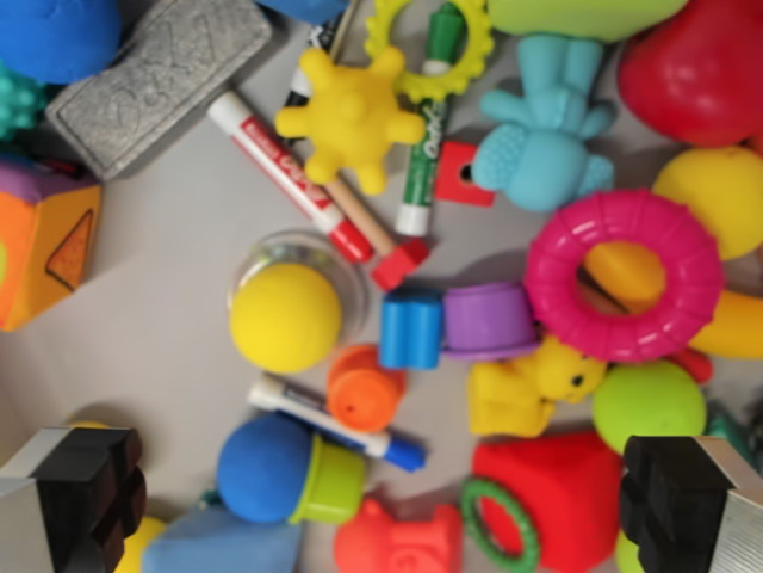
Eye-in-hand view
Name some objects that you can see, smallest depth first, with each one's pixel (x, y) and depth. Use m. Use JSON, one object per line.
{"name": "blue ball", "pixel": [44, 41], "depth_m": 0.278}
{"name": "yellow star-shaped toy", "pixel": [352, 118], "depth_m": 0.290}
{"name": "pink ring toy", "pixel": [689, 256], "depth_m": 0.294}
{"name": "yellow ball", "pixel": [723, 188], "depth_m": 0.301}
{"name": "light blue elephant toy", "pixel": [539, 158], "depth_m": 0.309}
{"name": "green marker", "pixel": [447, 28], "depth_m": 0.314}
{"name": "yellow ball", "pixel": [287, 318], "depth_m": 0.322}
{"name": "gray felt eraser", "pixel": [183, 54], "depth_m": 0.324}
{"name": "purple toy cup", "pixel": [489, 321], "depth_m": 0.328}
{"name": "red marker", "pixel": [229, 112], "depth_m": 0.339}
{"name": "wooden toy hammer", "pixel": [397, 262], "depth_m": 0.341}
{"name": "blue ball", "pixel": [264, 464], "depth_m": 0.356}
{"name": "blue marker", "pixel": [270, 393], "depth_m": 0.379}
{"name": "green ring", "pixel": [473, 490], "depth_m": 0.389}

